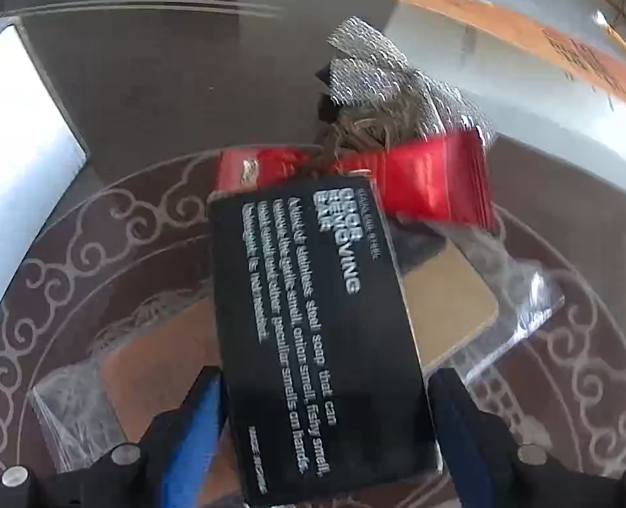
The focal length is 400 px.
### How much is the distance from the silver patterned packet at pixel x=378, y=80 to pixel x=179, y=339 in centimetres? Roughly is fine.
13 cm

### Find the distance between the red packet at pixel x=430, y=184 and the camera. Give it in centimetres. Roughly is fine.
14 cm

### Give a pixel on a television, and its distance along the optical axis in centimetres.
I don't see a television.

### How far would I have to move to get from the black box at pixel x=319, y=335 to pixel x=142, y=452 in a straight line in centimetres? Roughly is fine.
6 cm

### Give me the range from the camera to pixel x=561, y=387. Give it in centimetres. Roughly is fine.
15 cm

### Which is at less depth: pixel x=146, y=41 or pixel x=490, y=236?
pixel x=490, y=236

